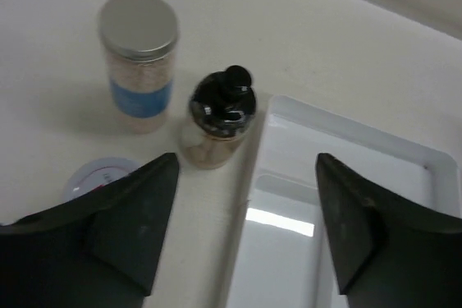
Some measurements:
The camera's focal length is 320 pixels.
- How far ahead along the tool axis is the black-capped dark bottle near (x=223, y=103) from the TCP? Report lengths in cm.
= 10.3
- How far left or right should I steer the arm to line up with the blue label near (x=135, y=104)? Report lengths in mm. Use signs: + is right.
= -107
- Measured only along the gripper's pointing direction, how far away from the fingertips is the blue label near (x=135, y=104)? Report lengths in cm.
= 12.1
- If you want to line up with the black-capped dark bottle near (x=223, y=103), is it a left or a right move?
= left
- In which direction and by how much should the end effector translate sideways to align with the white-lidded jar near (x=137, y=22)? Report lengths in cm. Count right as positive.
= -8.6
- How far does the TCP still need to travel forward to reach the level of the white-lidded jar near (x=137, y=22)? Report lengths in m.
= 0.131
